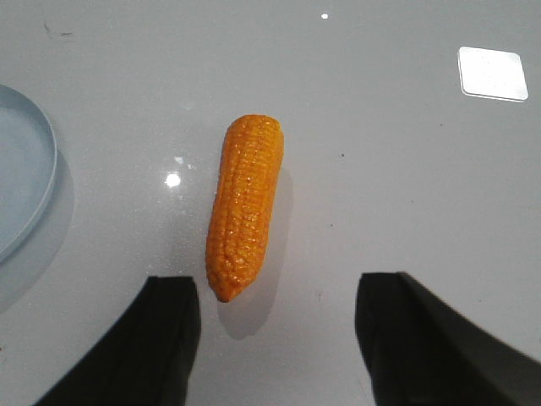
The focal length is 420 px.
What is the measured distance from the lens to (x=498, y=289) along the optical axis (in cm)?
28.7

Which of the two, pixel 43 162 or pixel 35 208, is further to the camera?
pixel 43 162

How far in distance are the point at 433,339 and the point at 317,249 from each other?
21.2 cm

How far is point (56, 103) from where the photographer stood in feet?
1.150

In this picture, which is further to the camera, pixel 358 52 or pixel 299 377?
pixel 358 52

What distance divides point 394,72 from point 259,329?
0.865 ft

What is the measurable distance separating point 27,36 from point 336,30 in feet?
0.960

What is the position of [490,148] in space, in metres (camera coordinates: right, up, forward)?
(0.185, 0.037, 0.348)

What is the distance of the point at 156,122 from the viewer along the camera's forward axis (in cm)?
34.6

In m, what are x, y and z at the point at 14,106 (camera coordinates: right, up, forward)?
(-0.207, 0.071, 0.343)

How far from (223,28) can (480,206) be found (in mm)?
281

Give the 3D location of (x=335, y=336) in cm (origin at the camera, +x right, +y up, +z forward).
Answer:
(4.3, -9.1, 26.6)

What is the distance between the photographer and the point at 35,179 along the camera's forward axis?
31.3 cm

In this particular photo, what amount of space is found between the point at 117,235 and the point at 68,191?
0.054 metres

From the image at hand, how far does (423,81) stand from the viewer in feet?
1.260

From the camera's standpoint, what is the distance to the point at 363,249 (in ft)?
0.976

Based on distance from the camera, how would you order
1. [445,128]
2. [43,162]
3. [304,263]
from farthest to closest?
1. [445,128]
2. [43,162]
3. [304,263]

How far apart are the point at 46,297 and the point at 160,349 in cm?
22.8

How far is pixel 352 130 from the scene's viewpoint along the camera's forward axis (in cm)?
35.1

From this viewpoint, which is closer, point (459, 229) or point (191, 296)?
point (191, 296)

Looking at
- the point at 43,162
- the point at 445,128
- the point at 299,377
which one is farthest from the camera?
the point at 445,128

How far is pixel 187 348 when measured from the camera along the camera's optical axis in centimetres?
9.5

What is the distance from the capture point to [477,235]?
0.307 m
